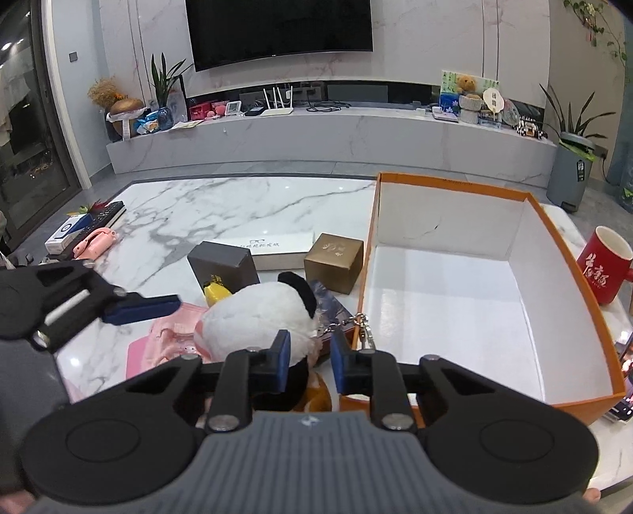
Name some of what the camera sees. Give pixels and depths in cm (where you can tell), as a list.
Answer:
- yellow toy [216, 293]
- flat white box [277, 249]: 38.1 cm
- marble table [222, 206]: 55.2 cm
- red mug [603, 269]
- gold cube box [334, 261]: 33.3 cm
- grey box [224, 263]: 30.1 cm

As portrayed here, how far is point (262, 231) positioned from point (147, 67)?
89.04 inches

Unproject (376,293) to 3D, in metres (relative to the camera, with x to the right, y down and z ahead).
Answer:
(0.079, 0.033, 0.346)

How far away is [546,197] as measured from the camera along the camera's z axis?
4.280ft

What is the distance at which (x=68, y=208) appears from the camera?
70.64 inches

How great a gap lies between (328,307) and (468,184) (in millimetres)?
228

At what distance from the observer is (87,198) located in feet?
6.153

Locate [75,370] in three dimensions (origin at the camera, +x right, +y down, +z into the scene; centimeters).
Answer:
(-30.5, 13.6, 27.6)

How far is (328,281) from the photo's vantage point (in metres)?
0.346

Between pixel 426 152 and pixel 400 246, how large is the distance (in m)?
1.369

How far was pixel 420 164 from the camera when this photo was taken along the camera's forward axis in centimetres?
156.5

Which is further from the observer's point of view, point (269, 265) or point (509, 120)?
point (509, 120)

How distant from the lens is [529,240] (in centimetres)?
29.6

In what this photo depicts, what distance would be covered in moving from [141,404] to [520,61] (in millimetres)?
2105

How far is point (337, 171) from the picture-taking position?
1582mm

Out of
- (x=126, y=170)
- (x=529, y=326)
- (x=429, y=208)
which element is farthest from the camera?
(x=126, y=170)

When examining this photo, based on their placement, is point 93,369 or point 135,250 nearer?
point 93,369

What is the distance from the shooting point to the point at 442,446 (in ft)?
0.153
